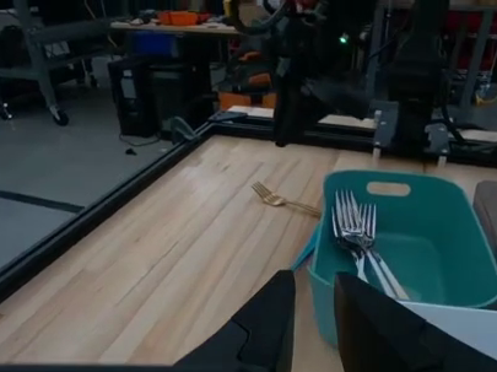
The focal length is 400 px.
<question>How far away along the pointing direction is the teal tray near (432, 247) from the gripper fingertips (centimetres)? Leave out the unit.</question>
<answer>32.1</answer>
<question>For the teal tray near (432, 247), what's the left/right correction for the gripper (centimetres)? Leave out the unit. Positive means right.</question>
<answer>+15.9</answer>
